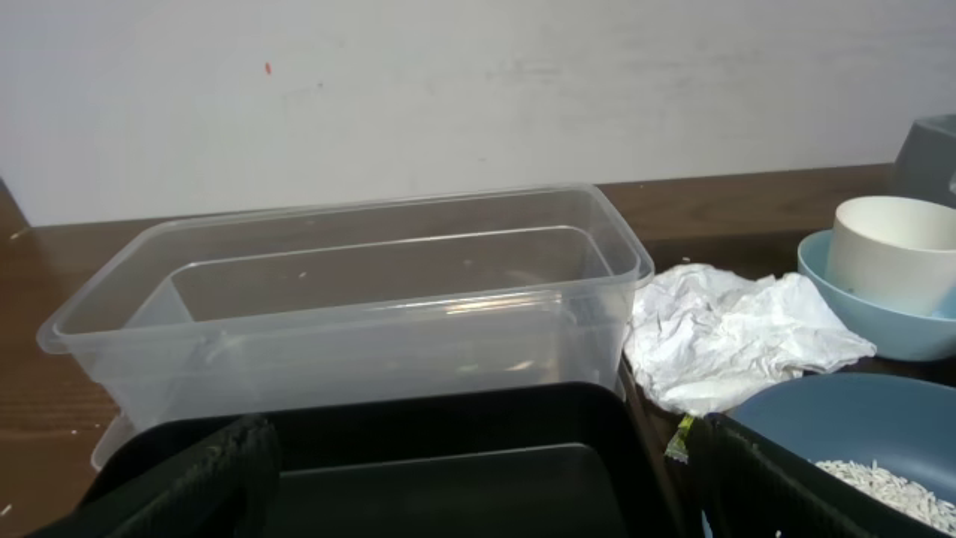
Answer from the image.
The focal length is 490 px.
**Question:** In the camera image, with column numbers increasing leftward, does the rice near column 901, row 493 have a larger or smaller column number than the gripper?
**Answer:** smaller

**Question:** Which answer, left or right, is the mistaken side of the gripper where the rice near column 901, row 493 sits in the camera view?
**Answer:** left

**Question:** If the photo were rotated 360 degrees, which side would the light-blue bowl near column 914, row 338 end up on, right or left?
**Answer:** right

